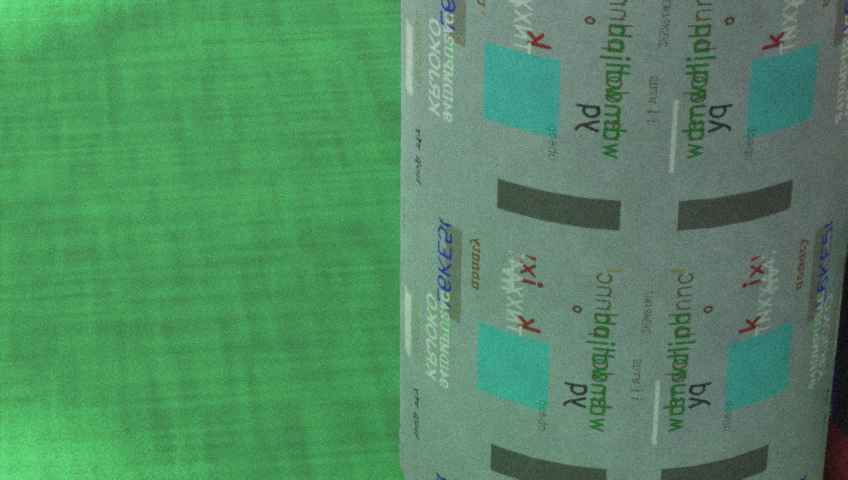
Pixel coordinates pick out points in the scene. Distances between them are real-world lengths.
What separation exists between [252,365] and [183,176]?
0.09 metres

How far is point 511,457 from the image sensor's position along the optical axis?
0.44m

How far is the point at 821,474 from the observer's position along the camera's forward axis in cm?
47.3

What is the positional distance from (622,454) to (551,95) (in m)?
0.07

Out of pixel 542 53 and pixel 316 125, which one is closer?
pixel 542 53

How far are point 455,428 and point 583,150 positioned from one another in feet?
0.22

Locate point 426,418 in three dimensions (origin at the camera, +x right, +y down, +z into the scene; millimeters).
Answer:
(0, 33, 458)

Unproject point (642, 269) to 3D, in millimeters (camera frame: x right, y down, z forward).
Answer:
(37, 5, 417)

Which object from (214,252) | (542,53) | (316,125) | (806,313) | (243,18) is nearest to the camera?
(542,53)

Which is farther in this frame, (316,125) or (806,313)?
(316,125)

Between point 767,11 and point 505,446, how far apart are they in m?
0.10

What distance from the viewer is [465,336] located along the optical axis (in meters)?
0.44

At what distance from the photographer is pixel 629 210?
0.41 meters

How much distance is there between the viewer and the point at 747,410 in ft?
1.44

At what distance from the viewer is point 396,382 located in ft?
1.70

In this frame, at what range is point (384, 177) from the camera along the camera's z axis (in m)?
0.60

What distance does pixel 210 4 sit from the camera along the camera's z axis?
0.69m

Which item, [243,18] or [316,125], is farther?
[243,18]

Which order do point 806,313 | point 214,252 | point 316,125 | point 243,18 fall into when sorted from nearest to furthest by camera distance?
point 806,313, point 214,252, point 316,125, point 243,18

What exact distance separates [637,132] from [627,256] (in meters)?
0.02

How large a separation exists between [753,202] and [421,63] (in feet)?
0.20

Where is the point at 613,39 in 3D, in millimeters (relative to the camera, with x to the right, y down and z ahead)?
(31, -33, 397)

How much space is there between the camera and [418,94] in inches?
16.91
